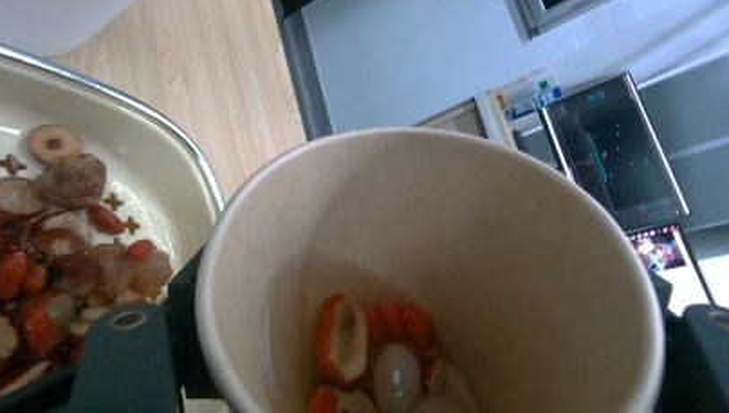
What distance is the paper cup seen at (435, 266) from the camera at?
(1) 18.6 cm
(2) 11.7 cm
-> (2)
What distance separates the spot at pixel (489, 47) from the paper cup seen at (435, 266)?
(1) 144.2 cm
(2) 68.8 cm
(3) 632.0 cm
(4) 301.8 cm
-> (1)
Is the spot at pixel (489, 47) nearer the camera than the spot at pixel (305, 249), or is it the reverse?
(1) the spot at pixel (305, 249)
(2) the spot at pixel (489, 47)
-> (1)
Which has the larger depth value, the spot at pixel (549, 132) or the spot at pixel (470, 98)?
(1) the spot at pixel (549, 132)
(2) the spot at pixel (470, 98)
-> (1)
